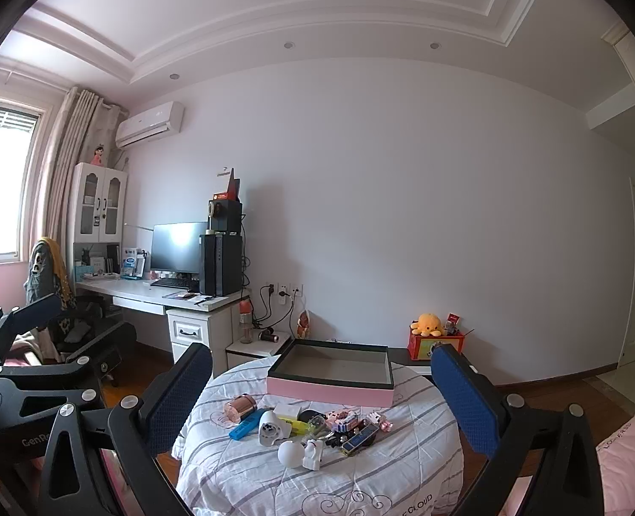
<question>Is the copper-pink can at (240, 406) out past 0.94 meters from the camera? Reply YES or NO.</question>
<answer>NO.</answer>
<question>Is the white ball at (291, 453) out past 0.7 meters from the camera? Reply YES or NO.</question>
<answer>NO.</answer>
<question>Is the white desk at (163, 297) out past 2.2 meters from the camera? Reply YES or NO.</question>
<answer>NO.</answer>
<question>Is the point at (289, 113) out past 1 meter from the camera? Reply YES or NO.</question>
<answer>YES.</answer>
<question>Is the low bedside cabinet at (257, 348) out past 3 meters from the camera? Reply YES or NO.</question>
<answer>NO.</answer>
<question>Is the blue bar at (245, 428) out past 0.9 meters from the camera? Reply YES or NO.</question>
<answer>NO.</answer>
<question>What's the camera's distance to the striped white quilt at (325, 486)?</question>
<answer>Around 0.26 meters.</answer>
